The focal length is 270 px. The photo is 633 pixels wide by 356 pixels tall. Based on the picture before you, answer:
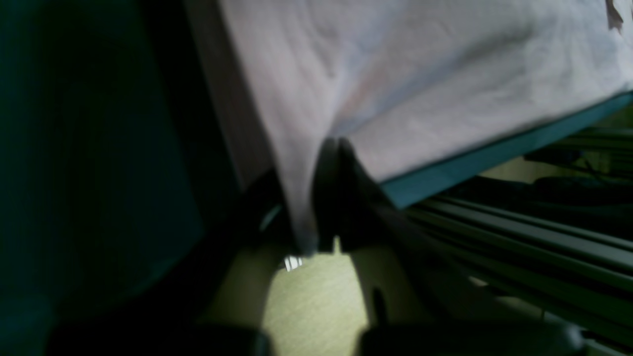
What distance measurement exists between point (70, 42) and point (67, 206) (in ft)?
0.166

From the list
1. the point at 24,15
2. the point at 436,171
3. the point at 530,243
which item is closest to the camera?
the point at 24,15

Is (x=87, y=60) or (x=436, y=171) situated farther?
(x=436, y=171)

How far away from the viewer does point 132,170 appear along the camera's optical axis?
9.3 centimetres

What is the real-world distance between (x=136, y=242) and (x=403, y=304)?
0.093 meters

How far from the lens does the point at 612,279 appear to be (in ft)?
0.676

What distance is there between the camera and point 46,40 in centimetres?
7.5

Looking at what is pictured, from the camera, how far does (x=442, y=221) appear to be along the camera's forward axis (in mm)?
312

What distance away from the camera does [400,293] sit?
6.2 cm

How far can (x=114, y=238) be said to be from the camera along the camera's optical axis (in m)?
0.093

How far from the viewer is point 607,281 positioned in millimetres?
208

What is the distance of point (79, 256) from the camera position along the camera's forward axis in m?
0.089

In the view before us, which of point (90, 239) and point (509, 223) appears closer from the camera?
point (90, 239)

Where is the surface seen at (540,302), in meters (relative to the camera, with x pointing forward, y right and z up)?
(0.246, 0.203, -0.113)

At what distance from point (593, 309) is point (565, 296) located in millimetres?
19

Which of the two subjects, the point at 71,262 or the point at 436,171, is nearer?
the point at 71,262

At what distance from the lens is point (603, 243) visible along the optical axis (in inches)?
9.09

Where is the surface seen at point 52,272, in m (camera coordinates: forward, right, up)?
(0.085, -0.087, -0.030)

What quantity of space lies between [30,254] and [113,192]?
0.093 ft

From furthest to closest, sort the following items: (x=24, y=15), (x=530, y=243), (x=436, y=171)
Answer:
(x=530, y=243) → (x=436, y=171) → (x=24, y=15)

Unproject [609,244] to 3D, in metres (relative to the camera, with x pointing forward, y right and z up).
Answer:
(0.227, 0.248, -0.055)

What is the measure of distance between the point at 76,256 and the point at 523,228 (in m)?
0.338

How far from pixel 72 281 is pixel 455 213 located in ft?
1.071
